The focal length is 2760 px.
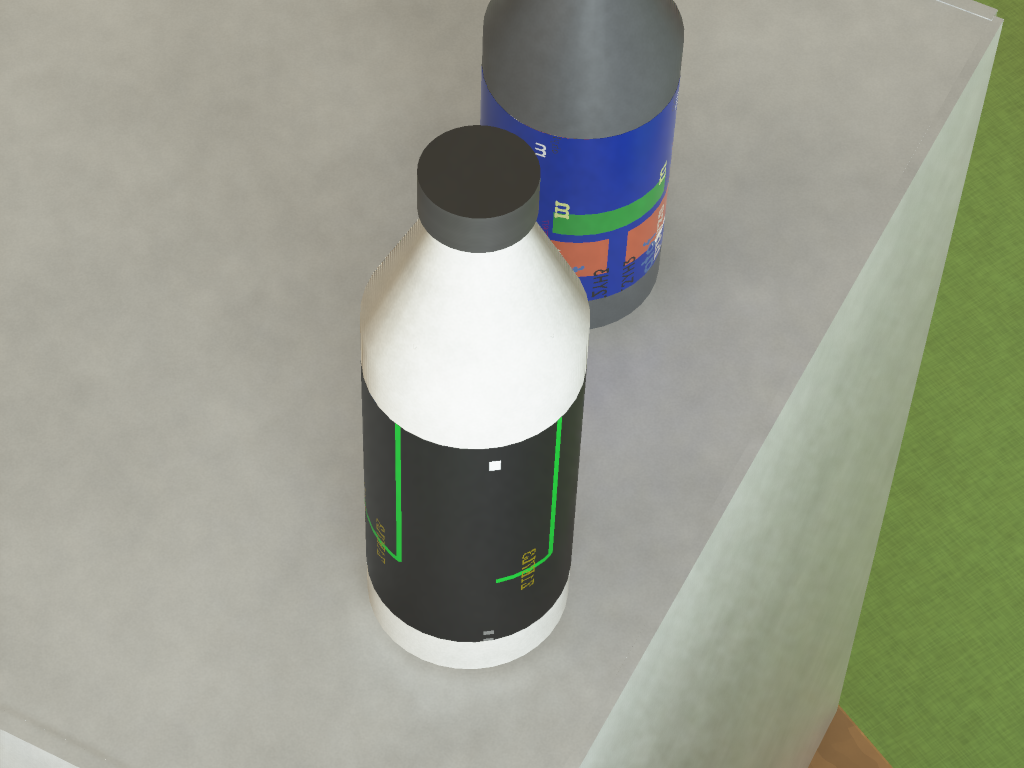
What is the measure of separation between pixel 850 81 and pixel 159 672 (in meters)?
0.321

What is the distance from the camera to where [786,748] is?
1.216 m

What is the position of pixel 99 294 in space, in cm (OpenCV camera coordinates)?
(-13.1, -2.8, 87.7)

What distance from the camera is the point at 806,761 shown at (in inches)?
51.57

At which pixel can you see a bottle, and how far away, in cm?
(472, 410), 69.6 cm

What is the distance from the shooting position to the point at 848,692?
7.838 feet

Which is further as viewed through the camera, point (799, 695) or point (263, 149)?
point (799, 695)

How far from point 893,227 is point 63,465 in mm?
285

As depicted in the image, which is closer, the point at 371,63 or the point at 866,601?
the point at 371,63

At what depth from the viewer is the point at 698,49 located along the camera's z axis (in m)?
0.948

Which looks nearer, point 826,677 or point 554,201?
point 554,201

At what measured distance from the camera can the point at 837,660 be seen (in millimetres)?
1263

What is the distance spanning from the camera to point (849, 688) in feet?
7.846

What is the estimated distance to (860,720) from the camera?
2373 mm

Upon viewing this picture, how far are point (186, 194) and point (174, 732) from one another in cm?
20.1

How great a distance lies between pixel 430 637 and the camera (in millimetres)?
788

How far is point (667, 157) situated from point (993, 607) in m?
1.676

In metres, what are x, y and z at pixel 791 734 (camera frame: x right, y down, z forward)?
(0.123, 0.154, 1.212)
